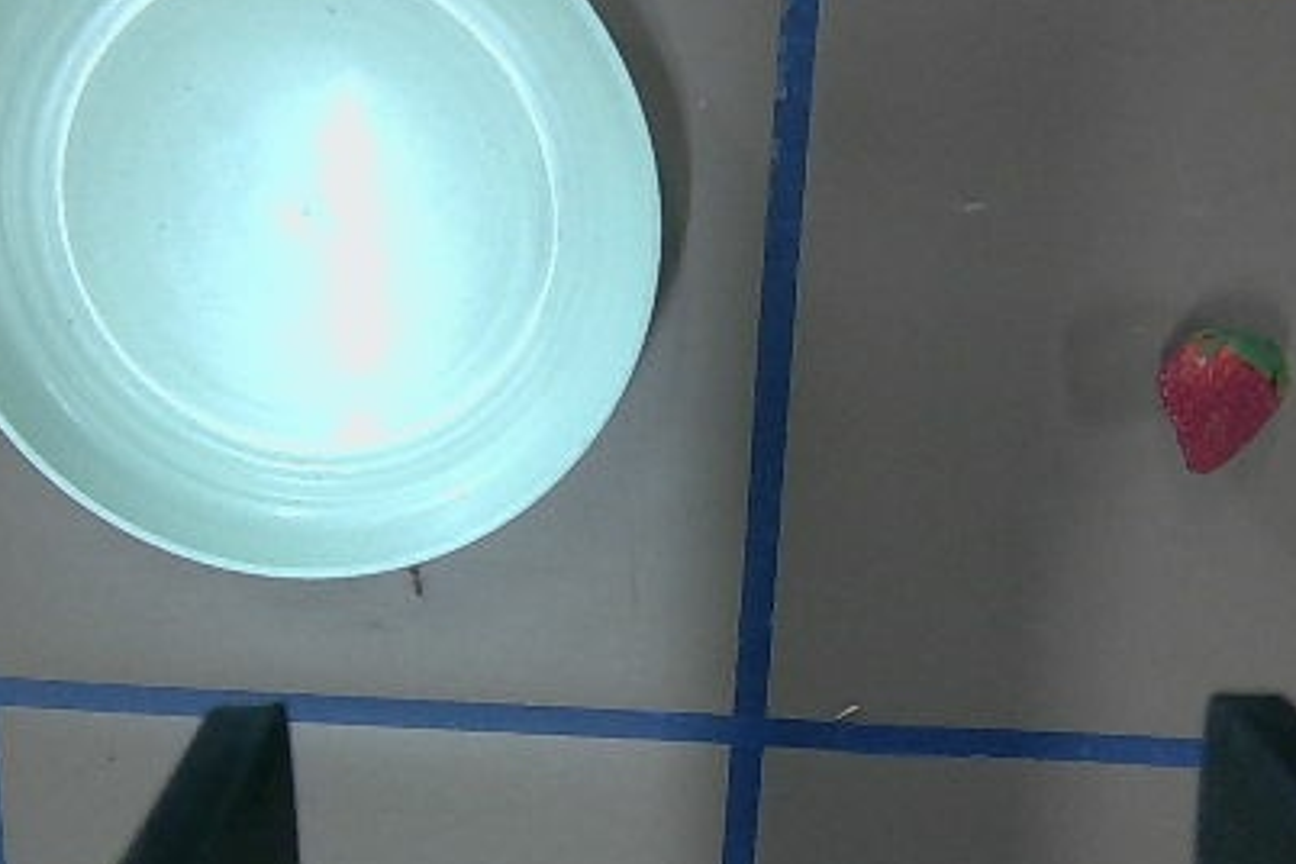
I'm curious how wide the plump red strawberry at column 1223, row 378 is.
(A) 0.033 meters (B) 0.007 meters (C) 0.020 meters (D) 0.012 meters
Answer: (A) 0.033 meters
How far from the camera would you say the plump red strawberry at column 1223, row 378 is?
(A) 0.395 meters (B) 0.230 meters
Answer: (A) 0.395 meters
